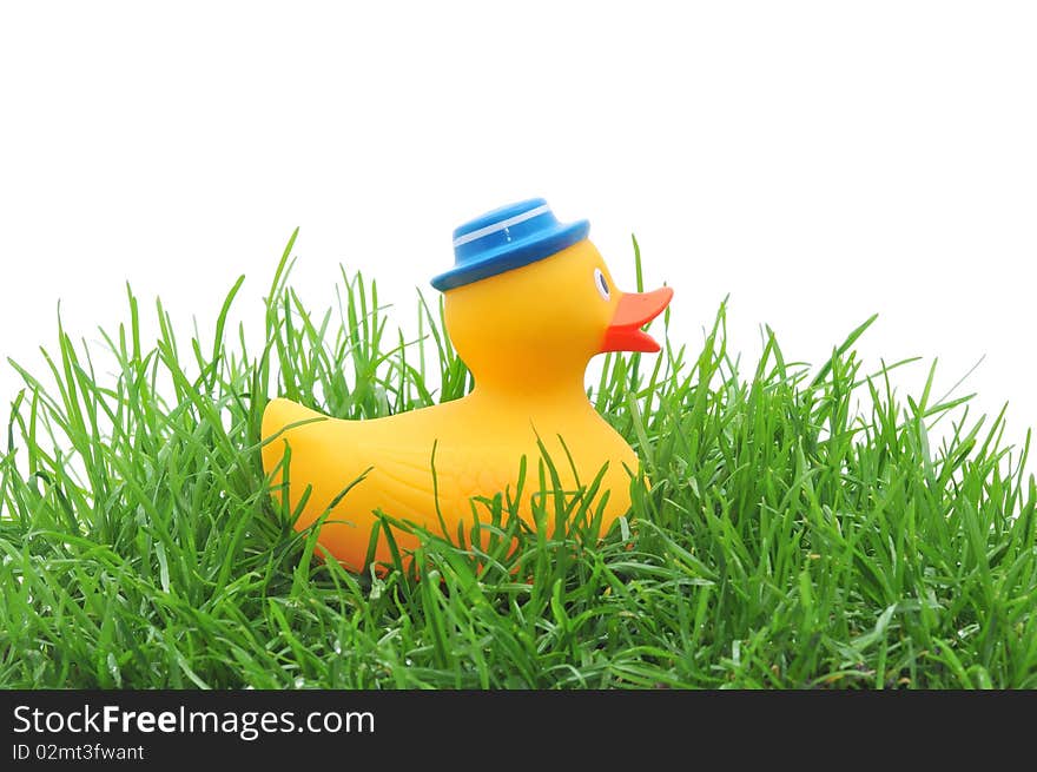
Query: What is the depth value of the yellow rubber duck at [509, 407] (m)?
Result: 0.513 meters
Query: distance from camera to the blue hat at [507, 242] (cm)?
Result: 50.4 centimeters
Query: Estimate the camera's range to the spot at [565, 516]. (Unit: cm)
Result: 48.8 centimeters
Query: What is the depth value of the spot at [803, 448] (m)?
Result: 0.552 meters
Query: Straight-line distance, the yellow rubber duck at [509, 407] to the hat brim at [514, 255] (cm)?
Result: 3.9 centimeters
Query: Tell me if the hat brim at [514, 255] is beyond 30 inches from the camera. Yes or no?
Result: no
